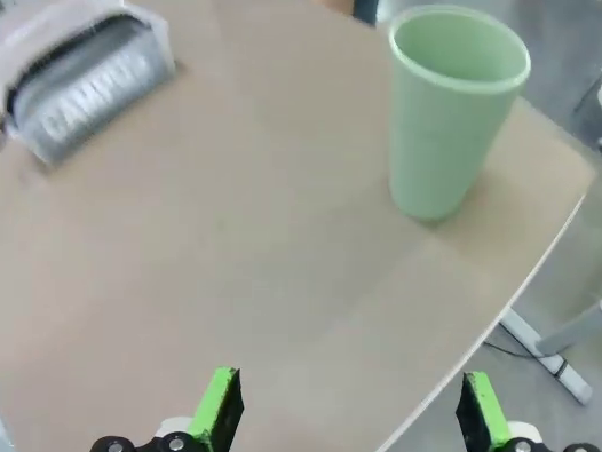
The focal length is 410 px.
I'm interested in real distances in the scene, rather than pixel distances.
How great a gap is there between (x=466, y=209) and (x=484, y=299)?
0.271 feet

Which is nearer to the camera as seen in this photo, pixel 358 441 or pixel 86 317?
pixel 358 441

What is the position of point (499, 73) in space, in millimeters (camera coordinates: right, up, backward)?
(130, 103, -240)

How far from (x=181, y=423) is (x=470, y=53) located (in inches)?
10.57

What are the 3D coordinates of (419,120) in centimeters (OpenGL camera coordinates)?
(7.1, 6.4, -23.8)

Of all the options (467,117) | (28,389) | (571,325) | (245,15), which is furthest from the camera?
(571,325)

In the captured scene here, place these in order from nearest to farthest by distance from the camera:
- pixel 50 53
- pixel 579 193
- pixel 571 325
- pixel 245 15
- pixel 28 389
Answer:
1. pixel 28 389
2. pixel 579 193
3. pixel 50 53
4. pixel 245 15
5. pixel 571 325

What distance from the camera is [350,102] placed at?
417 mm

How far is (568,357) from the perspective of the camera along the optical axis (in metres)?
0.984

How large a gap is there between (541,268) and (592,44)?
148.3 cm

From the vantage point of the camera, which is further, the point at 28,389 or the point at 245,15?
the point at 245,15

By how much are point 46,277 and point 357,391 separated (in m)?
0.308

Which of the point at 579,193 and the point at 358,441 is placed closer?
the point at 358,441

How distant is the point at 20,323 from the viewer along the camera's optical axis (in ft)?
1.079

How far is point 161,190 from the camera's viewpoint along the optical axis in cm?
38.4

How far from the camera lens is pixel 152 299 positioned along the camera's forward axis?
32.7cm

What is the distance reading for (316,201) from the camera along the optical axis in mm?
358

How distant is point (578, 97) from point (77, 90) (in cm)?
189.9

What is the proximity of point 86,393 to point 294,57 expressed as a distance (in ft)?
1.359

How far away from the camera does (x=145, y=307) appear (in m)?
0.325

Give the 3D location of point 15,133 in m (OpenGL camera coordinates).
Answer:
(-0.307, 0.103, -0.363)

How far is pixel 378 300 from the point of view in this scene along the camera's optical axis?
12.14 inches

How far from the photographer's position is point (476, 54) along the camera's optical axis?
0.802 ft
